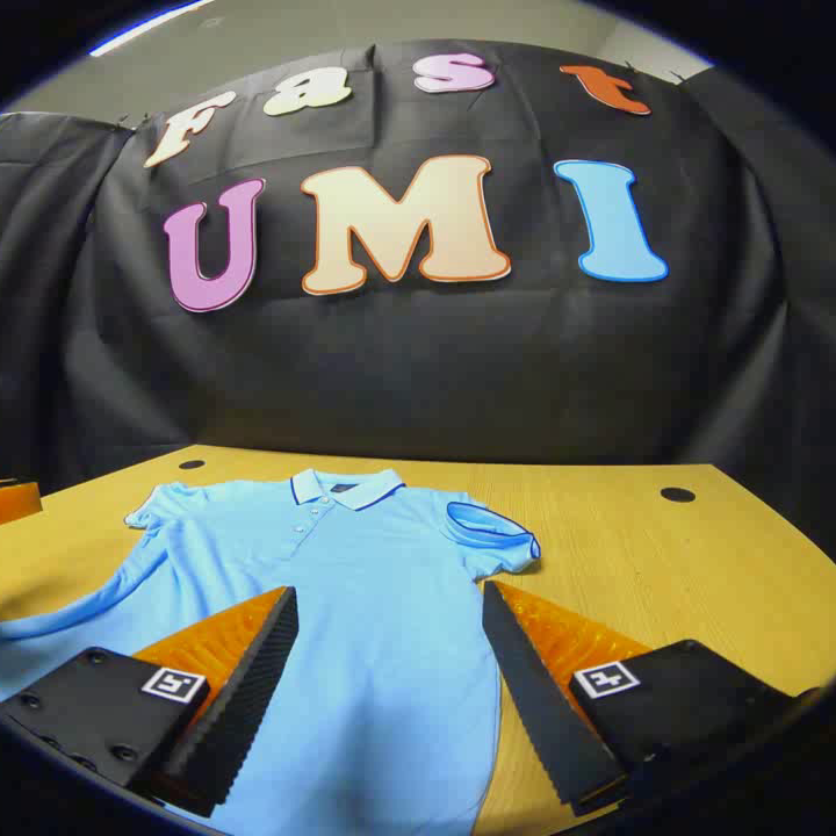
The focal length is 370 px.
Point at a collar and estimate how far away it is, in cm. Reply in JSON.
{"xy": [379, 483], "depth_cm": 53.2}
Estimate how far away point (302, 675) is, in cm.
19.3
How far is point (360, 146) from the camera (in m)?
0.530
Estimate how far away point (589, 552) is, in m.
0.321
